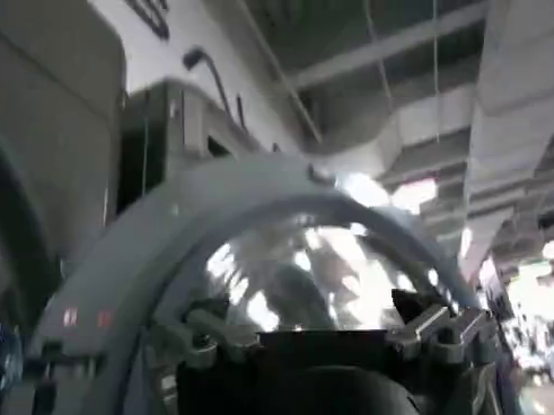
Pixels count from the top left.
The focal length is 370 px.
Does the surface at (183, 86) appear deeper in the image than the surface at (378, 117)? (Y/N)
N
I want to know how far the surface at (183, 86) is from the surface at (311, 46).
approximately 417.6 centimeters
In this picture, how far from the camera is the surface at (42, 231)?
approximately 31.6 centimeters
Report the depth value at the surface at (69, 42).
approximately 41.2 centimeters
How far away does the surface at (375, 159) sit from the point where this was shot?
approximately 577.6 centimeters
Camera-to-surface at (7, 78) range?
approximately 33.1 centimeters
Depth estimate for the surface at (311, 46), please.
approximately 437.9 centimeters
